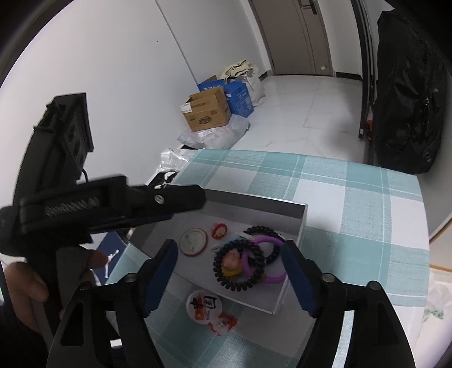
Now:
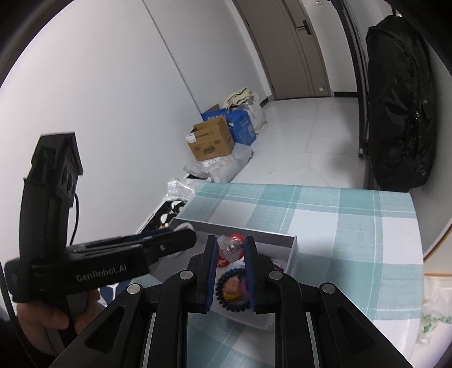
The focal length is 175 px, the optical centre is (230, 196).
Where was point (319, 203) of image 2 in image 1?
[325, 175]
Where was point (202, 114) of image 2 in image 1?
[198, 84]
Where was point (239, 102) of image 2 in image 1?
[238, 73]
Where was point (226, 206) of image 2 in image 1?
[224, 173]
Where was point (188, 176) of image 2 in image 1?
[183, 147]
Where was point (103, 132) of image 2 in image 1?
[95, 103]
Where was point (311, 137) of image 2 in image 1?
[310, 113]
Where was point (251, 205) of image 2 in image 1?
[252, 172]
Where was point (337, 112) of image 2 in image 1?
[338, 92]
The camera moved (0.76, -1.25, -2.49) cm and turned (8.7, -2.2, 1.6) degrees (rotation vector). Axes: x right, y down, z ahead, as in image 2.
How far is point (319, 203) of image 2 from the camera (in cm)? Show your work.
Match in image 1: (325, 175)
Lens distortion: too large to triangulate
Estimated depth ≈ 25.1 cm
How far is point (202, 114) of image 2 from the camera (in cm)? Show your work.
Match in image 1: (198, 84)
Lens distortion: too large to triangulate
Estimated depth ≈ 127.1 cm
